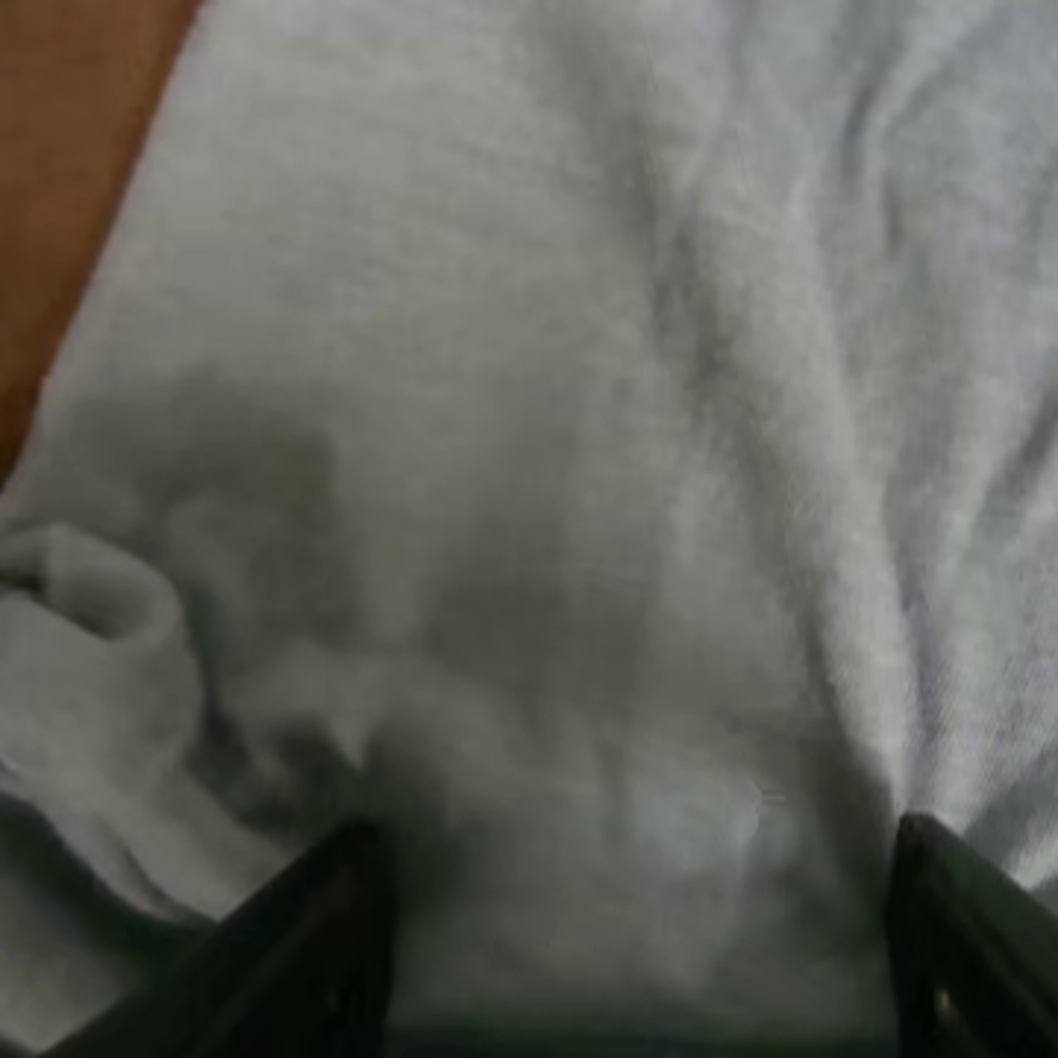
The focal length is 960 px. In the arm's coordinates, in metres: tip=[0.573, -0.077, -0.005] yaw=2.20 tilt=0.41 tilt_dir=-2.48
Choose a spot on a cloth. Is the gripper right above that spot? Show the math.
Cloth: at (783, 421)
Where the gripper would land: (637, 868)
Offset right in the picture ≈ 0.013 m
Offset up in the picture ≈ 0.045 m
Picture right, in the arm's axes = (cos(yaw), sin(yaw)) = (cos(2.20), sin(2.20)) = (-0.589, 0.808)
Picture up, in the arm's axes = (-sin(yaw), cos(yaw)) = (-0.808, -0.589)
Move = offset right × picture right + offset up × picture up = 0.013 × (-0.589, 0.808) + 0.045 × (-0.808, -0.589) = (-0.044, -0.016) m
New position = tip + move = (0.573, -0.077) + (-0.044, -0.016) = (0.529, -0.093) m
Length of the move = √((-0.044)² + (-0.016)²) = 0.047 m
Lined up (within 0.02 m)? 0.047 ≥ 0.02, so no
